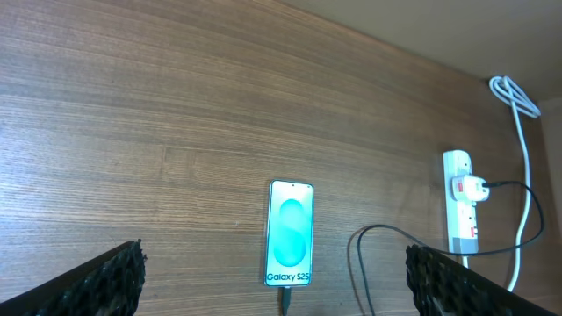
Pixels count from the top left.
Measure the straight-line distance from the phone at (291, 194) to the white plug at (469, 191). Measure in inches.
13.7 in
Any idea how wide the white plug is in inches?
2.5 in
Measure longest side of the phone. Measure in inches.
5.7 in
